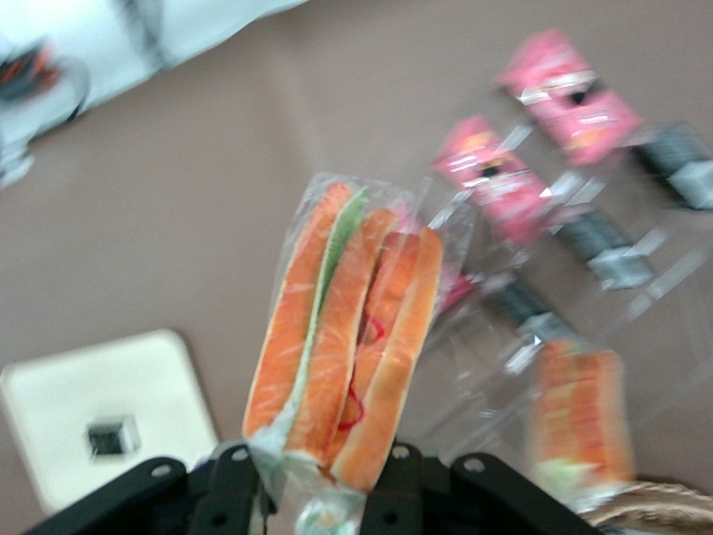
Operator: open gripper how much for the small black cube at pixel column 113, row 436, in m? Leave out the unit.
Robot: 0.077
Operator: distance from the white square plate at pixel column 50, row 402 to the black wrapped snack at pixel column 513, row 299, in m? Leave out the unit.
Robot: 0.761
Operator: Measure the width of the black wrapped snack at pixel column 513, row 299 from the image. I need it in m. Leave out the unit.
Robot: 0.032
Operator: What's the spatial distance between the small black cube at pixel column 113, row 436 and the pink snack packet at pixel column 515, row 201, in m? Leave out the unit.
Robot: 0.670
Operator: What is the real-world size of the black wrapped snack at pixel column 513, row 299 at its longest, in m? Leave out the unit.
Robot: 0.065
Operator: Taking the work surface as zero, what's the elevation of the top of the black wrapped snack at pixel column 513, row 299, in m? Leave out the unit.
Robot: 0.145
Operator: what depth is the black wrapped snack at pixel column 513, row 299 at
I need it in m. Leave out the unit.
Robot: 0.365
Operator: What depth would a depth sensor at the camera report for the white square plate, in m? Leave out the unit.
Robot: 0.710
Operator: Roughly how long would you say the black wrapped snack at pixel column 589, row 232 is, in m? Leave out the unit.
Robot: 0.079
